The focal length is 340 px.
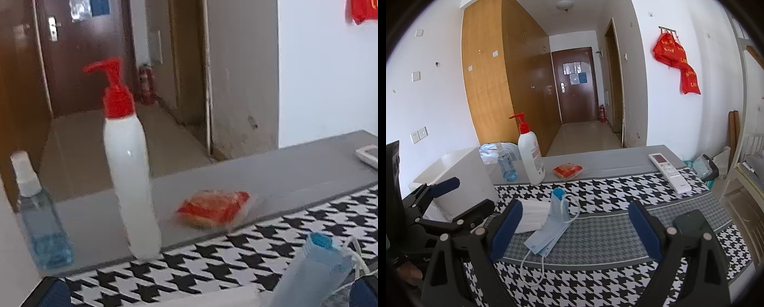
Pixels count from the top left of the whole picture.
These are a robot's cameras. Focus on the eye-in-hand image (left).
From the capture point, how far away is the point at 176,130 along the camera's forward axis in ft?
9.431

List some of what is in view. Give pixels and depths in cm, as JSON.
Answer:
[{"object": "blue spray bottle", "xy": [42, 221], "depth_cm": 31.9}, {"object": "white pump bottle", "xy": [130, 177], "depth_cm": 30.0}, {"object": "red snack packet", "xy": [212, 207], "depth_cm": 37.9}]

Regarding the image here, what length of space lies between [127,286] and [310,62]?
1.319m

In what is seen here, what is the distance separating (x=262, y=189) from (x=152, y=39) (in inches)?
129.37

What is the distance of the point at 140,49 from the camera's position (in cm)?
366.8

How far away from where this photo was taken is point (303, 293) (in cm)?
22.4

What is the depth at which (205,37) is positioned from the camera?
2.027m

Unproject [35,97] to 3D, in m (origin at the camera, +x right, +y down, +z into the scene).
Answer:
(-1.364, -0.517, 2.773)

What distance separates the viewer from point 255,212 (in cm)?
39.6

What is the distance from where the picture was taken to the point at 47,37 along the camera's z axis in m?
3.291

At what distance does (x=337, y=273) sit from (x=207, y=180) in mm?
292

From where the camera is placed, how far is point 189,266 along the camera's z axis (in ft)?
1.064

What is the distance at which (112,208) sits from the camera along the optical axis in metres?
0.437

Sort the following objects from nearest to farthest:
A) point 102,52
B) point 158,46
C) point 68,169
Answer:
point 68,169 → point 158,46 → point 102,52

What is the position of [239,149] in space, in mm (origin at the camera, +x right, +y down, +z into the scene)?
(288, -24, 1900)

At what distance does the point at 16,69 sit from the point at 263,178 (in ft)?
7.207

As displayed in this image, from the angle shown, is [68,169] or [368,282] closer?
[368,282]

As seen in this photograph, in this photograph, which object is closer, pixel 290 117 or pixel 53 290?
pixel 53 290
